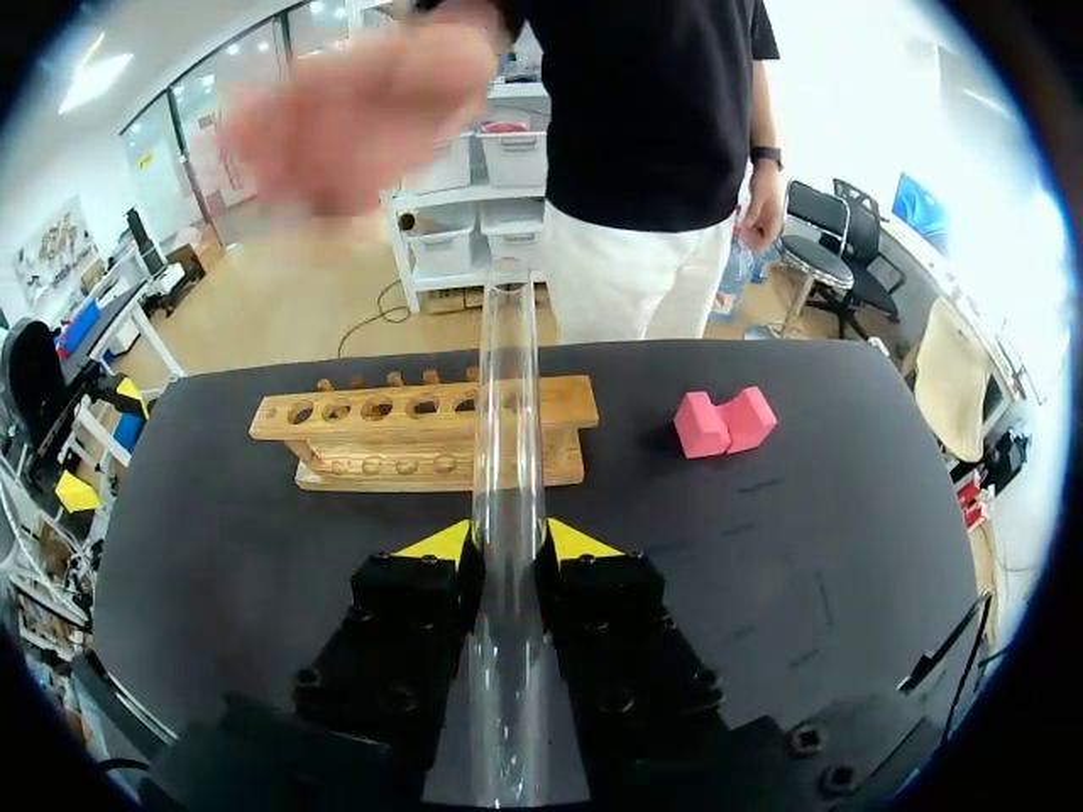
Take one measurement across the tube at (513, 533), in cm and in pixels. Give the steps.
True size ≈ 2.1 cm
Edge pixels: (473, 535), (546, 533)
Apparent size = √((546 − 473)² + (535 − 533)²) = 73 px
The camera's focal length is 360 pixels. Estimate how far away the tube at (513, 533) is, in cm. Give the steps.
Distance = focal length × true size / apparent size = 360 × 2.1 / 73 = 10.4 cm
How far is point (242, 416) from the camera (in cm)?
31.5
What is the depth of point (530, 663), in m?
0.081
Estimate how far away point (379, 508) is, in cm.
25.7
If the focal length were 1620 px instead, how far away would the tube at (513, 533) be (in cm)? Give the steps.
Distance = focal length × true size / apparent size = 1620 × 2.1 / 73 = 46.6 cm
